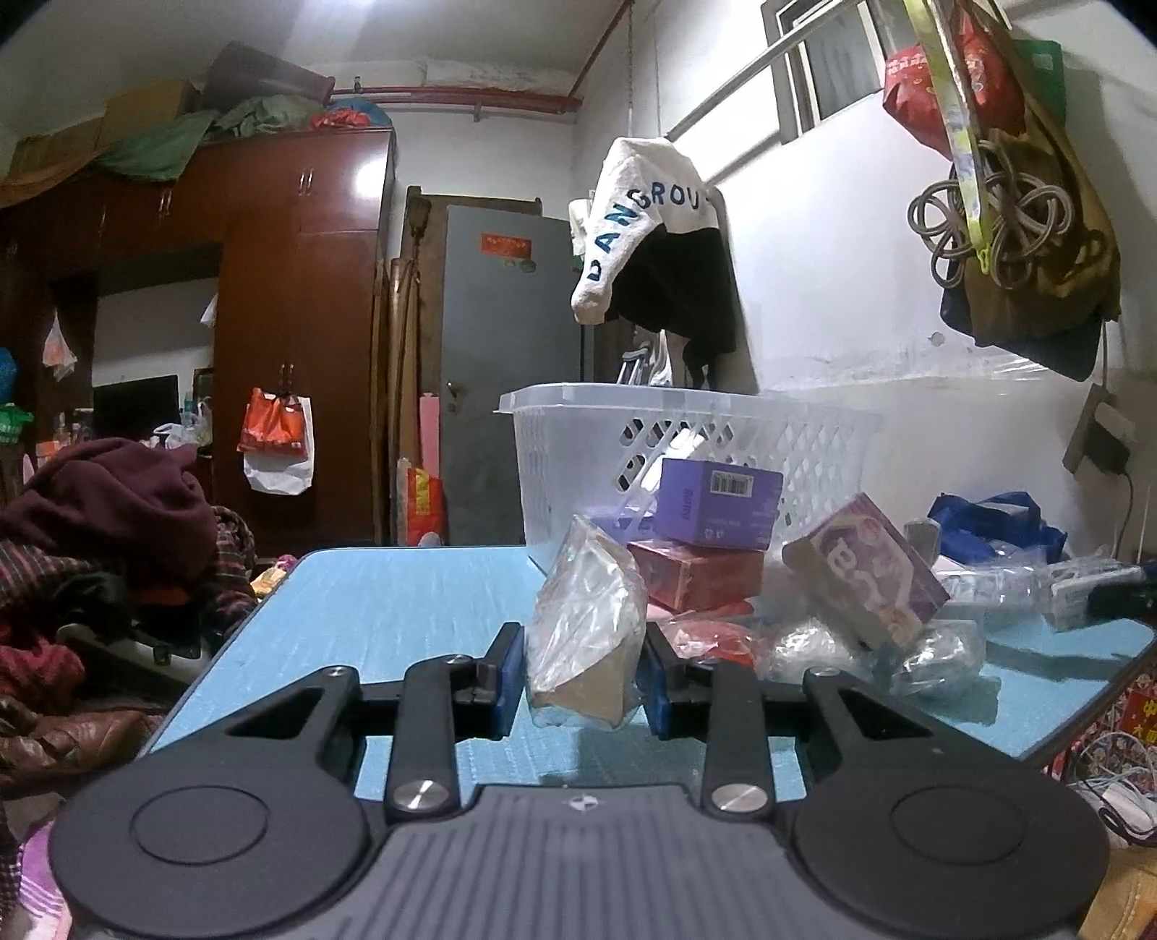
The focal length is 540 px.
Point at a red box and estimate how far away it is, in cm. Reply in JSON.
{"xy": [698, 575], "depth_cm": 23.2}
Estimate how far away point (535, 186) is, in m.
2.784
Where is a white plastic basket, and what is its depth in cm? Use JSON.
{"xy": [579, 434], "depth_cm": 31.1}
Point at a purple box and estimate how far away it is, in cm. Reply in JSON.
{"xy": [716, 503], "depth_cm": 24.0}
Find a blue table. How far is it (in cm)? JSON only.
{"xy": [406, 608], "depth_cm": 30.5}
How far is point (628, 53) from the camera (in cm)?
188.1
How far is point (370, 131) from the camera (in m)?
1.996
